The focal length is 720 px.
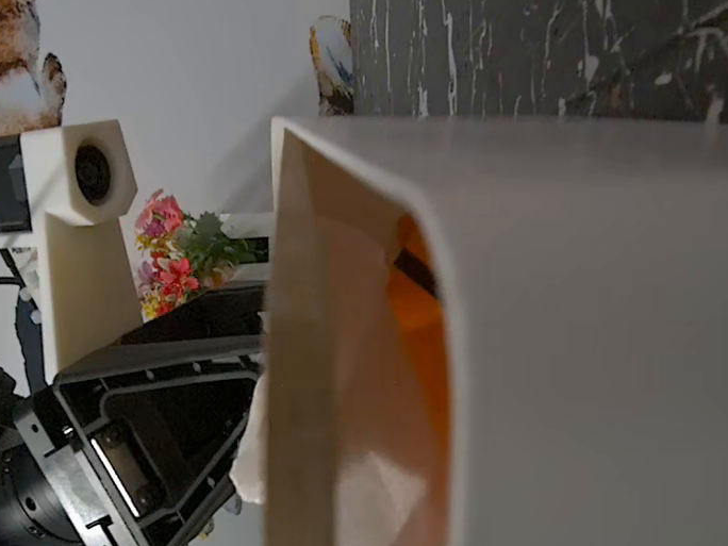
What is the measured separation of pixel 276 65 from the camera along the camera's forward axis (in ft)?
2.363

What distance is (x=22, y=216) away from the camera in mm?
279

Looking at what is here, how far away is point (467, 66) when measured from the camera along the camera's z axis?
343 millimetres

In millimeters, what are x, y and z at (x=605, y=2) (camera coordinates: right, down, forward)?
(67, -69, 223)

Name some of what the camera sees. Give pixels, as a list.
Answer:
- lid [302,408]

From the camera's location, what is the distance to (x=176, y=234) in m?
0.570

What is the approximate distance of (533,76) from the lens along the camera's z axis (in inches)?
10.68

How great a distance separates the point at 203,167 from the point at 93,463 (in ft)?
1.597

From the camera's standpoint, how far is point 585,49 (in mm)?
234

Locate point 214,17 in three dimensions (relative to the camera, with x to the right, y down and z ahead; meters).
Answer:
(-0.147, -0.221, 0.712)

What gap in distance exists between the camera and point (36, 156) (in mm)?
274

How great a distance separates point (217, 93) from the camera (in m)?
0.710
